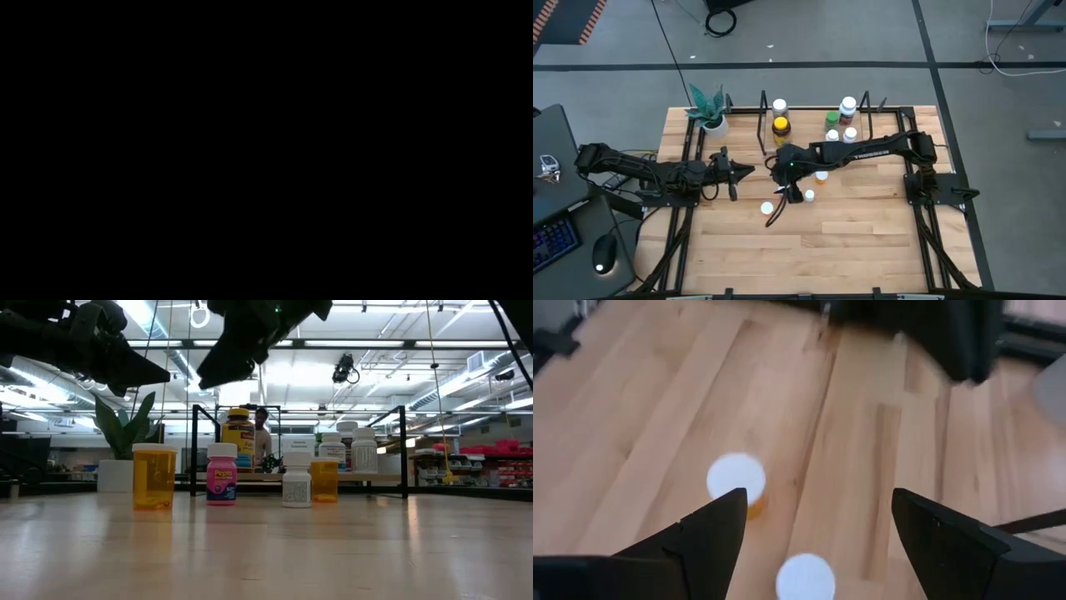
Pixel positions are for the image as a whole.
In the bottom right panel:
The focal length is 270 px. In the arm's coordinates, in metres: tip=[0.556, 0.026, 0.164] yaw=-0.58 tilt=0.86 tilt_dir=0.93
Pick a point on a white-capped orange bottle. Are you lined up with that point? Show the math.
White-capped orange bottle: pixel (735, 479)
Where the gripper would land, going straight down: (796, 554)
Error right in the picture ≈ -0.053 m
Error up in the picture ≈ 0.045 m
Picture right, in the arm's axes = (cos(yaw), sin(yaw)) = (cos(-0.58), sin(-0.58)) = (0.836, -0.548)
Picture up, in the arm's axes = (-sin(yaw), cos(yaw)) = (0.548, 0.836)
Move = error right * picture right + error up * picture up = -0.053 * (0.836, -0.548) + 0.045 * (0.548, 0.836) = (-0.020, 0.067) m
New position = tip + move = (0.556, 0.026) + (-0.020, 0.067) = (0.536, 0.093) m
Distance to move = sqrt((-0.020)^2 + 0.067^2) = 0.070 m
Lined up (within 0.02 m)? 0.070 >= 0.02, so no
